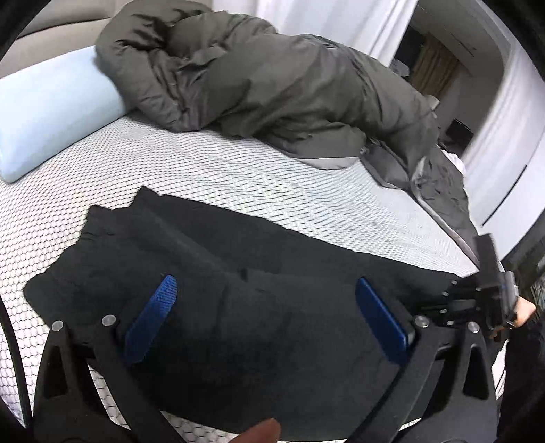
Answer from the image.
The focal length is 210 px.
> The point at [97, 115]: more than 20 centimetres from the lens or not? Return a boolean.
true
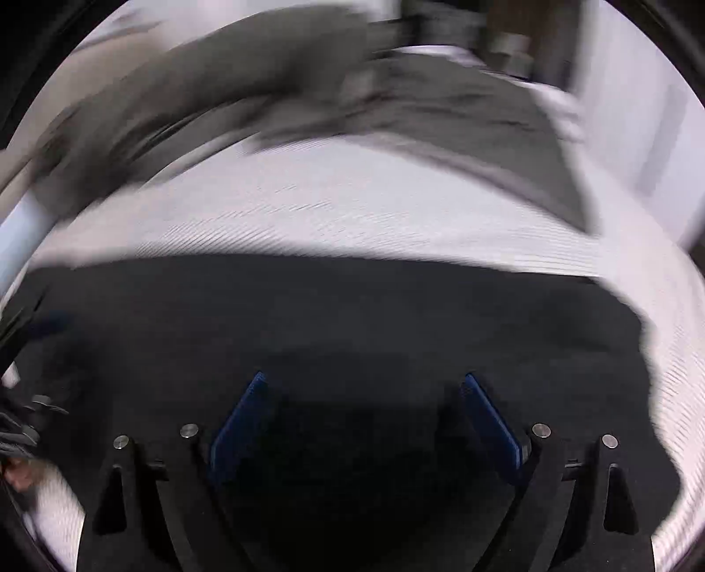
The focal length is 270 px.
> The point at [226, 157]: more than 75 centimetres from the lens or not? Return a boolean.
false
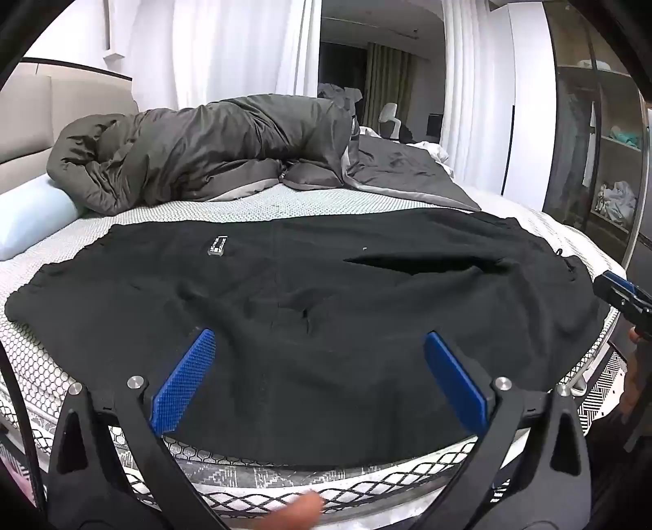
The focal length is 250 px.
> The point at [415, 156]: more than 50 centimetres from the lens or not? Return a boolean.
true
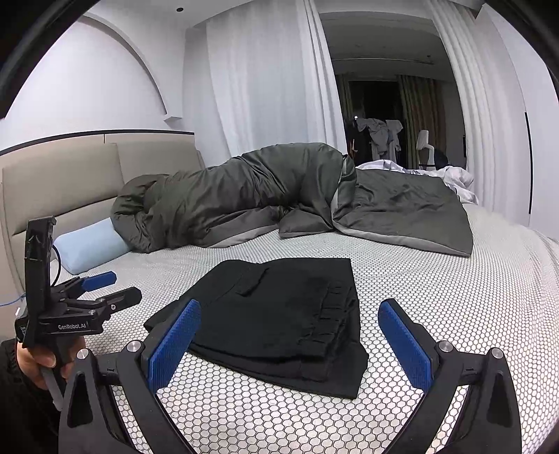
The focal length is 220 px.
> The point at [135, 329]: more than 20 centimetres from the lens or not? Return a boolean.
true
